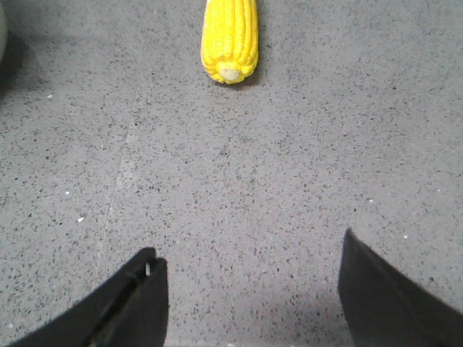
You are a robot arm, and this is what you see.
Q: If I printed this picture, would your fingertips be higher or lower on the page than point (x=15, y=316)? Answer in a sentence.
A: In the picture, the fingertips appear higher than point (x=15, y=316).
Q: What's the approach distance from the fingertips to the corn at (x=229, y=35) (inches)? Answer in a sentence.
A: Only counting the approach direction, the corn at (x=229, y=35) is forward of the fingertip plane by 9.8 inches.
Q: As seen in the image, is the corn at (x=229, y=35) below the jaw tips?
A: No.
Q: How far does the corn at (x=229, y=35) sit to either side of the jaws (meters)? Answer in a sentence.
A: The left/right gap between the gripper fingers and the corn at (x=229, y=35) measures 0.017 meters to the left.
